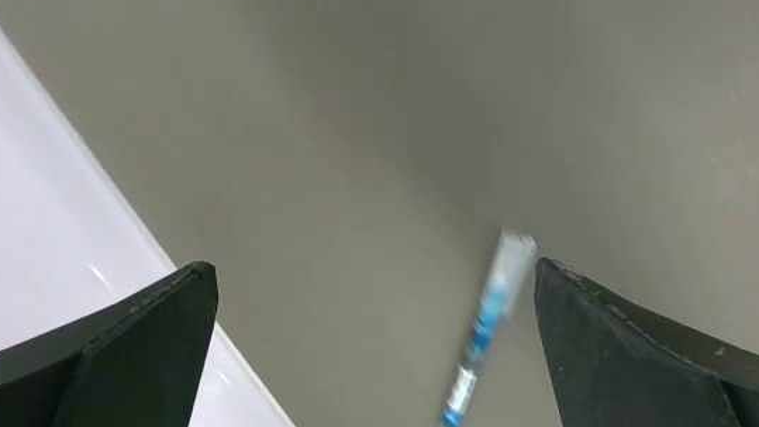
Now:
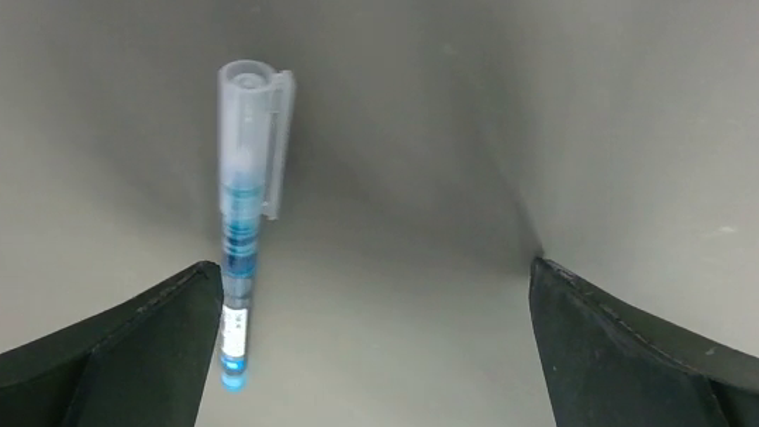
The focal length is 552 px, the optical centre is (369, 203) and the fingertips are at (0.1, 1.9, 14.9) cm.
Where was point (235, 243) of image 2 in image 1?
[483, 327]
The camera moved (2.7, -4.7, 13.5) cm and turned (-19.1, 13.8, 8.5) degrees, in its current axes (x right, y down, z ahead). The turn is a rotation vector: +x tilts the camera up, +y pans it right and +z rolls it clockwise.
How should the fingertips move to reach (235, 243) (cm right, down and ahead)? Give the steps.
Same point in image 1: (483, 327)
Lens distortion: small
Corrected for the turn = (483, 327) rotated by (19.1, -13.8, -8.5) degrees = (350, 132)
Disparity in x = 350 − 235 = 115 px
Pixels from centre = 350 − 369 = -19 px
Depth = (focal length × move right − pixels from centre × move ahead) ÷ disparity = (552 × 2.7 − (-19) × 13.5) ÷ 115 = (1490.4 − (-256.5)) ÷ 115 = 1746.9 ÷ 115 = 15.2 cm
Right of the camera = (x − centre x) × depth ÷ focal length = (235 − 369) × 15.2 ÷ 552 = -3.7 cm
Down from the camera = (y − centre y) × depth ÷ focal length = (243 − 203) × 15.2 ÷ 552 = 1.1 cm
From the fingertips = (right, down, depth) − fingertips = (-3.7, 1.1, 15.2) − (0.1, 1.9, 14.9) = (-3.8, -0.8, 0.3) cm
If I closed now, would that point be between the fingertips? maybe
